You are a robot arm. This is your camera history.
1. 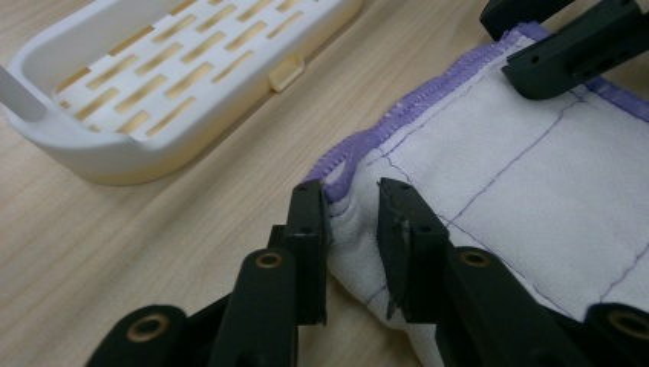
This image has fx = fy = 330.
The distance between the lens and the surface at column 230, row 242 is 0.113 metres.
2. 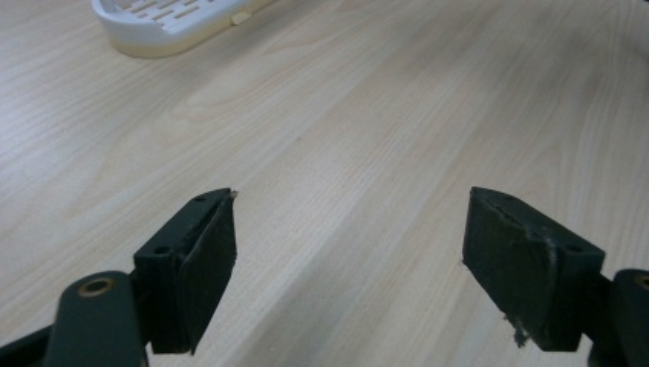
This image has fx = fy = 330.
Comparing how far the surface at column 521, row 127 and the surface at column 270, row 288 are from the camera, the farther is the surface at column 521, row 127.
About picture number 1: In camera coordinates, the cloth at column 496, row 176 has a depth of 0.105 metres.
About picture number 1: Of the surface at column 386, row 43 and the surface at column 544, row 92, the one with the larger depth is the surface at column 386, row 43.
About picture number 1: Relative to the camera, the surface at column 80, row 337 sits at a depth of 0.099 metres.
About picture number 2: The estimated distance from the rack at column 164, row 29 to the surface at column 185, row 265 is 0.206 metres.
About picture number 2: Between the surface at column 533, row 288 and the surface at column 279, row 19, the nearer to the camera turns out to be the surface at column 533, row 288.
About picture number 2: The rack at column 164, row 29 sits 0.216 metres from the camera.
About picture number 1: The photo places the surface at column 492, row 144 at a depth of 0.114 metres.
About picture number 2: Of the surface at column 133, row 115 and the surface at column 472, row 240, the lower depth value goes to the surface at column 472, row 240.
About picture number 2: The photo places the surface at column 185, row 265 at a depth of 0.066 metres.
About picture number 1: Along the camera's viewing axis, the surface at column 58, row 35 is 0.122 metres out.
